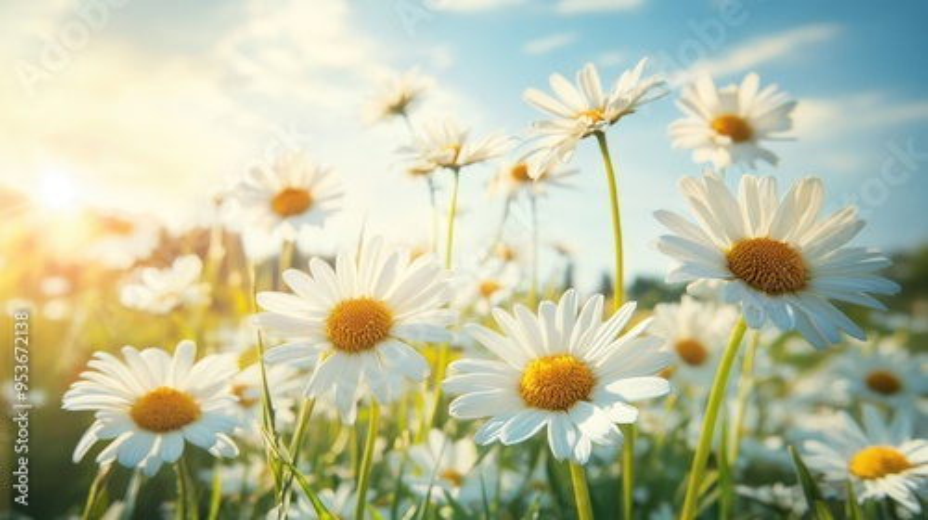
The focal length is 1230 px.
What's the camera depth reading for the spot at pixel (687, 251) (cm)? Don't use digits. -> twenty-five centimetres
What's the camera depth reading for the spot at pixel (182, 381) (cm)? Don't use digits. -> thirty centimetres
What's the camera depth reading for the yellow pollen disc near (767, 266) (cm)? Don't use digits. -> twenty-six centimetres
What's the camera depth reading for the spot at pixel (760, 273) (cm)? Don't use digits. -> twenty-six centimetres
